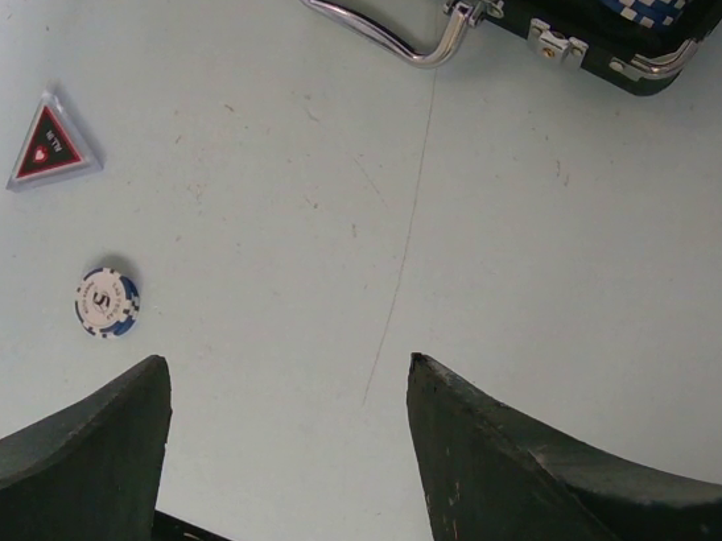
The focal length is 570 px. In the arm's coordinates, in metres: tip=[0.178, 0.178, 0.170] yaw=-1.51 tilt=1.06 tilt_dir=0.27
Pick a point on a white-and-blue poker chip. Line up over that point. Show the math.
White-and-blue poker chip: pixel (108, 298)
Spot straight below the gripper: (397, 373)
Gap right in the image ~ -0.172 m
Gap up in the image ~ 0.047 m
Image right, in the arm's axes = (cos(yaw), sin(yaw)) = (cos(-1.51), sin(-1.51)) = (0.061, -0.998)
Image up, in the arm's axes = (-sin(yaw), cos(yaw)) = (0.998, 0.061)
Move = gap right * image right + gap up * image up = -0.172 * (0.061, -0.998) + 0.047 * (0.998, 0.061) = (0.036, 0.175) m
New position = tip + move = (0.178, 0.178) + (0.036, 0.175) = (0.214, 0.353) m
Length of the move = sqrt(0.036**2 + 0.175**2) = 0.179 m
Already lined up (within 0.02 m)? 0.179 >= 0.02, so no
